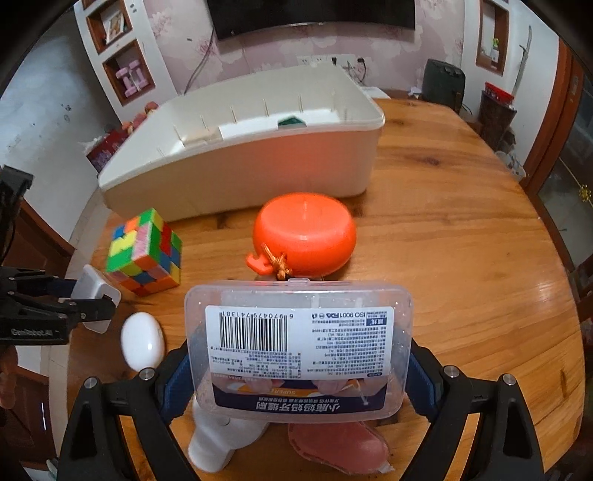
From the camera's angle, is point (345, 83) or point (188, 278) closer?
point (188, 278)

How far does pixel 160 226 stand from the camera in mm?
178

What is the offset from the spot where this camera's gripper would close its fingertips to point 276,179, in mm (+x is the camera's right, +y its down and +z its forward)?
(-21, -108, 59)

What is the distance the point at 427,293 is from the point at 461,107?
1550 millimetres

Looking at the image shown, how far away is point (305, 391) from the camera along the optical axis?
0.073 meters

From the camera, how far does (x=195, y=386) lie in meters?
0.076

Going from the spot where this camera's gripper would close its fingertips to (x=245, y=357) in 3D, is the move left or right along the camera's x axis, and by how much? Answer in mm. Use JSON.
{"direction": "left", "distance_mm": 20}

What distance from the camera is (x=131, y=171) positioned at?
0.157 m

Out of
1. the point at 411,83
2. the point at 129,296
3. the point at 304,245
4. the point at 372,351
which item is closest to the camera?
the point at 372,351

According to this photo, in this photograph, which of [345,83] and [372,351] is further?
[345,83]

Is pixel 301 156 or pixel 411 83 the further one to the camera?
pixel 411 83

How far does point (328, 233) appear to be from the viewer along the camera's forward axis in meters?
0.144

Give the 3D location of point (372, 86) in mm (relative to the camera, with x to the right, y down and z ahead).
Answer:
(442, -1072, 1033)

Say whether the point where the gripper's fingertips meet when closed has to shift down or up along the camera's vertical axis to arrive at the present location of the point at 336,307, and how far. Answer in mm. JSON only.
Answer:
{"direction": "up", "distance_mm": 21}

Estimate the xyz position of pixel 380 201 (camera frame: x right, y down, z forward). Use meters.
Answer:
(0.080, -0.060, 0.212)

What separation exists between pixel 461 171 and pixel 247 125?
33.2cm

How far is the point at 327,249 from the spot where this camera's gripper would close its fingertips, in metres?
0.049

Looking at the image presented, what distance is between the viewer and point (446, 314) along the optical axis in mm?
151

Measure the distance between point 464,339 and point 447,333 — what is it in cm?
1.7

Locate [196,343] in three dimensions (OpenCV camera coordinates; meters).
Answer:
(-0.039, 0.031, 0.076)

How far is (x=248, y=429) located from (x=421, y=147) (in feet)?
1.186

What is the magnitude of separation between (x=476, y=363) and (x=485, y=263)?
3.71 inches

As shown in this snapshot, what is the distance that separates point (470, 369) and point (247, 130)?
0.411m

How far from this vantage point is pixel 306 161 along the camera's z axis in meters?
0.171

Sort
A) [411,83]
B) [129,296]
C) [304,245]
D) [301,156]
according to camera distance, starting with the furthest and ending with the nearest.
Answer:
[411,83], [129,296], [301,156], [304,245]

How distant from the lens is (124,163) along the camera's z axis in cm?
21.8

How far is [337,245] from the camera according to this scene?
145mm
